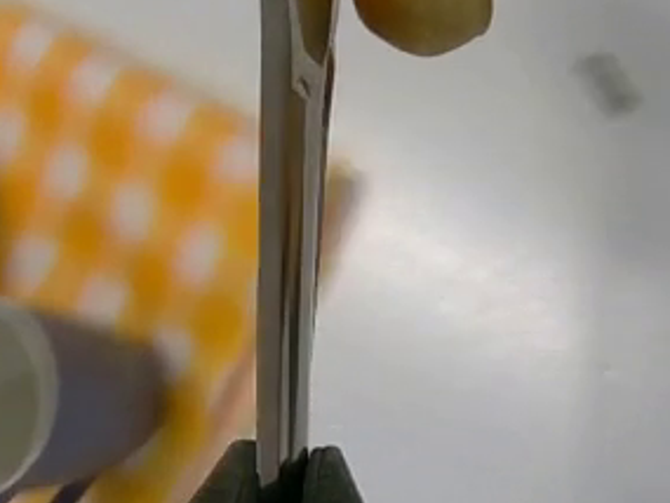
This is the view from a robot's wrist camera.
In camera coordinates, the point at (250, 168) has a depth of 431mm.
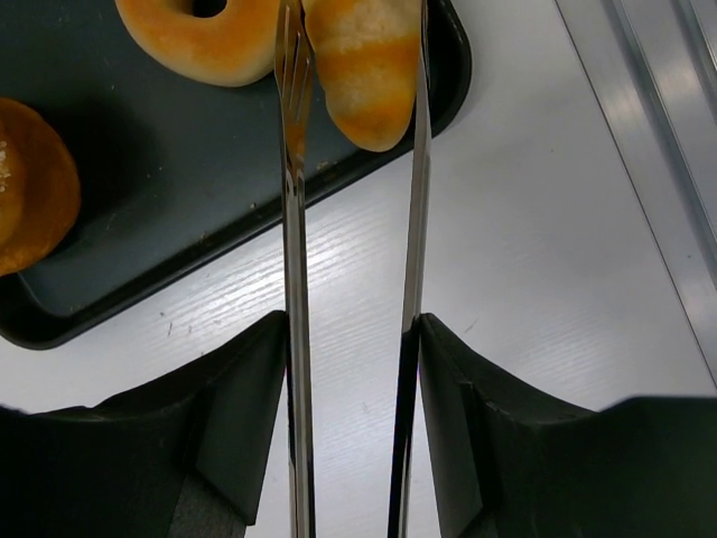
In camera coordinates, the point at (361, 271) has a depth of 269mm.
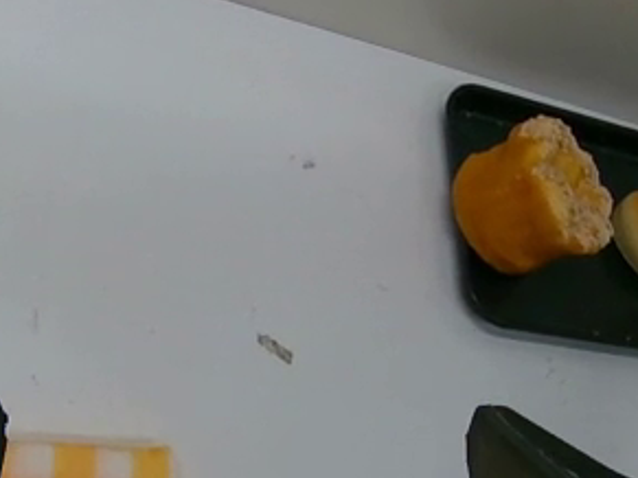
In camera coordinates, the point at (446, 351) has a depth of 707mm.
